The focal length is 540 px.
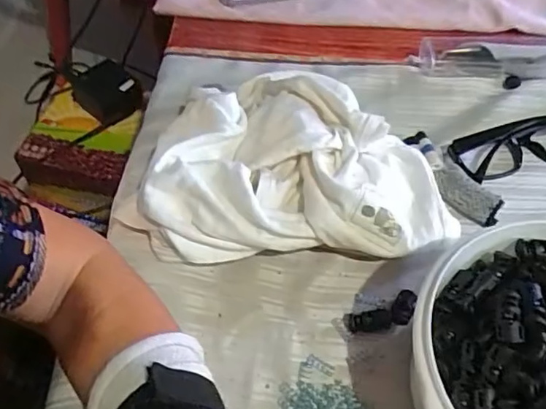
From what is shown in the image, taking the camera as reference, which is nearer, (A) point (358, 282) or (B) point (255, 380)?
(B) point (255, 380)

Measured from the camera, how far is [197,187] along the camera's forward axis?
354 mm

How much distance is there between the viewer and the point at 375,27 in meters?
0.58

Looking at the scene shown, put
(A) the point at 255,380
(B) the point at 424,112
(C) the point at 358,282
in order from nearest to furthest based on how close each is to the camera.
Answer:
(A) the point at 255,380 → (C) the point at 358,282 → (B) the point at 424,112

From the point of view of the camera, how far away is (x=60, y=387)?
32.9 cm

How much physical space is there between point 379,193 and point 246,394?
157 mm

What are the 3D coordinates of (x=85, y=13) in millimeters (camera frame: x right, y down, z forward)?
(-280, -284, 796)

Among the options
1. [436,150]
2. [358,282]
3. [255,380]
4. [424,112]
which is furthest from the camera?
[424,112]

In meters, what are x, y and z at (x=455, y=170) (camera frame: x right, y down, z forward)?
(0.145, -0.027, 0.424)

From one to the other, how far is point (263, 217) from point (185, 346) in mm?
105

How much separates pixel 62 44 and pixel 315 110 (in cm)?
57.1

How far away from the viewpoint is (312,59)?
21.19 inches

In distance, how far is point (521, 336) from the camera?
0.28 metres

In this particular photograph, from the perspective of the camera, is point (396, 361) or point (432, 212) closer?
point (396, 361)

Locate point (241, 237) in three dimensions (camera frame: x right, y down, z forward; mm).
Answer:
(-20, 21, 352)

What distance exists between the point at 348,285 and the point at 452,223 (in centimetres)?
8.7

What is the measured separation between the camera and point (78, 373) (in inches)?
11.26

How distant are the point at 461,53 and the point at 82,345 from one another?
0.42 m

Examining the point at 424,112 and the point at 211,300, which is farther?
the point at 424,112

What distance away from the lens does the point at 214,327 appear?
0.35 metres

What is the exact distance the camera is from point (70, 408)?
1.066 feet

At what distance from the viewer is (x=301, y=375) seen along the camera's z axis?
1.098ft

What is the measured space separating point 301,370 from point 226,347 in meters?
0.05
